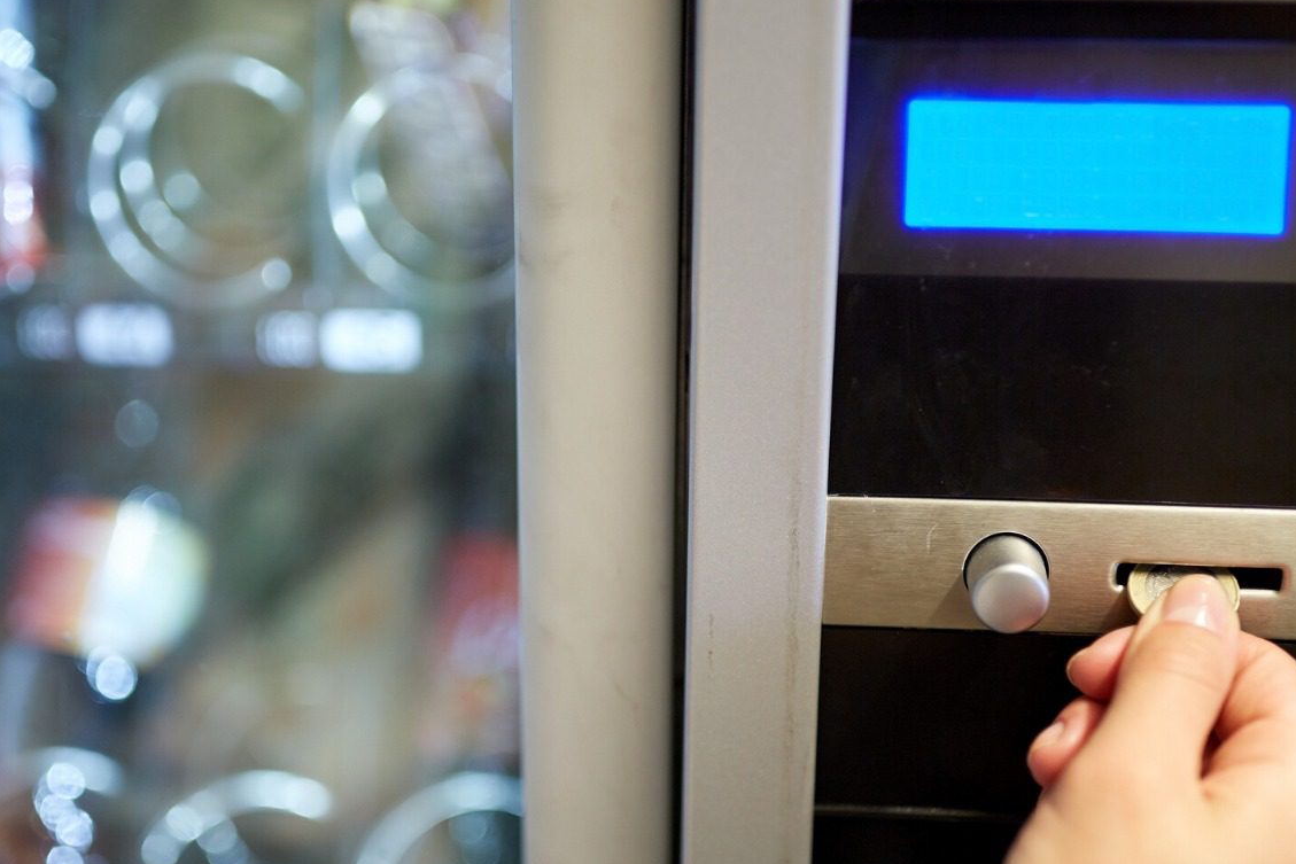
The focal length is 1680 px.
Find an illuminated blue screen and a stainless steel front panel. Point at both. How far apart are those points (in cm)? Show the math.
Illuminated blue screen: at (1096, 165), depth: about 38.8 cm
Stainless steel front panel: at (1077, 558), depth: about 40.4 cm
Offset across the image: about 9.1 cm
Depth offset = 40.4 - 38.8 = 1.6 cm
Straight-line distance = sqrt(offset across the image^2 + depth offset^2) = sqrt(9.1^2 + 1.6^2) = 9.2 cm
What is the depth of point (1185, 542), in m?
0.40
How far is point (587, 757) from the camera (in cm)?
43.9
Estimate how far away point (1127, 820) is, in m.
0.36
